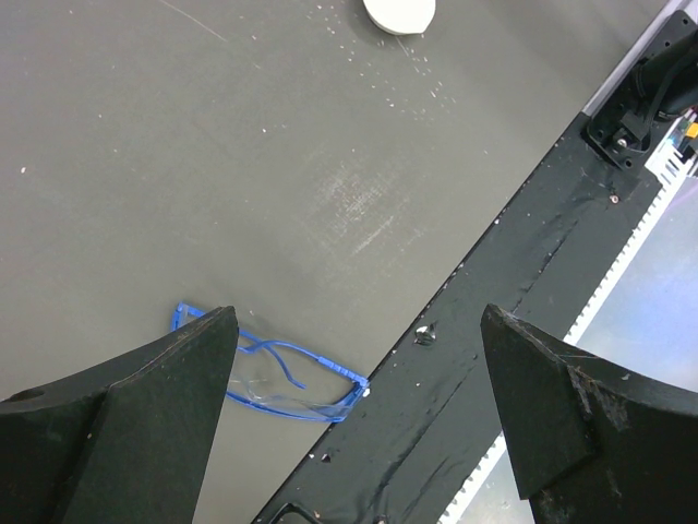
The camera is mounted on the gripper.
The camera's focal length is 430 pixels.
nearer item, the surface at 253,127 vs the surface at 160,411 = The surface at 160,411
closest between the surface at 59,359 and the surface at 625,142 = The surface at 59,359
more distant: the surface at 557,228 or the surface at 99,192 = The surface at 557,228
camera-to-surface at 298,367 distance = 323 millimeters
